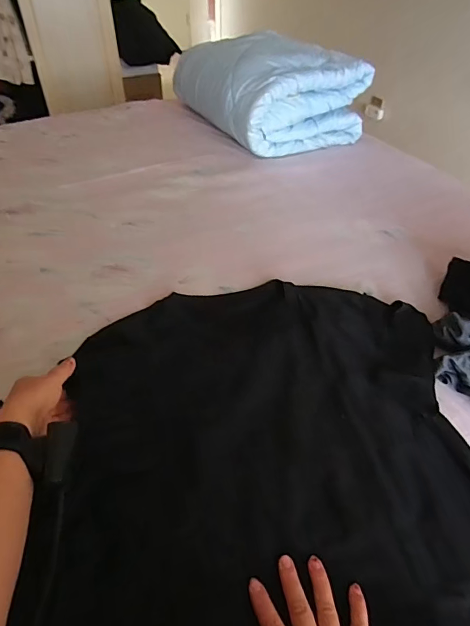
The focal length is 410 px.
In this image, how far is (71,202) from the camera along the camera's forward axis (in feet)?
3.194

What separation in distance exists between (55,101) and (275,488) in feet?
7.543

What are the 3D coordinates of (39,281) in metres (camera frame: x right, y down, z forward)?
(-0.365, -0.060, 0.764)

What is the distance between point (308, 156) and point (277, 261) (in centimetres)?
52.9

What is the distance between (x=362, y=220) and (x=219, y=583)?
30.09 inches

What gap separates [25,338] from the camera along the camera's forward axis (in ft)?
2.144

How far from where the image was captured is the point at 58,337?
0.662 metres

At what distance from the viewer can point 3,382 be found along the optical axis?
1.930ft

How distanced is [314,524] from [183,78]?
137.9 centimetres

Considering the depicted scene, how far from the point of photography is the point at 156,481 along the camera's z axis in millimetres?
509

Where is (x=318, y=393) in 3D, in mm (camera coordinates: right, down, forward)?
(120, 115, 586)

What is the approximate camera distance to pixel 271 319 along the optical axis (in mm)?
675

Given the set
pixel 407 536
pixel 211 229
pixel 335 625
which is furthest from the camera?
pixel 211 229

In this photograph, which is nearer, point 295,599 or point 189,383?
point 295,599

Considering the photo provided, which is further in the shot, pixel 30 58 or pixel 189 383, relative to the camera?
pixel 30 58

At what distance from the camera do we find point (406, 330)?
2.101 ft

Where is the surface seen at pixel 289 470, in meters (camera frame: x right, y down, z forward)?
(0.068, 0.199, 0.517)

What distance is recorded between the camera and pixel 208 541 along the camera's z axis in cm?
47.9

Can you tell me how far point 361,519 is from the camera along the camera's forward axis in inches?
18.74

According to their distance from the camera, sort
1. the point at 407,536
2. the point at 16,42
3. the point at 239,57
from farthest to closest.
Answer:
the point at 16,42, the point at 239,57, the point at 407,536

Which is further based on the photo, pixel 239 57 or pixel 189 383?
pixel 239 57

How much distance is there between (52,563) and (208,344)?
14.15 inches

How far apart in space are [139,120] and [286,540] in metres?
1.306
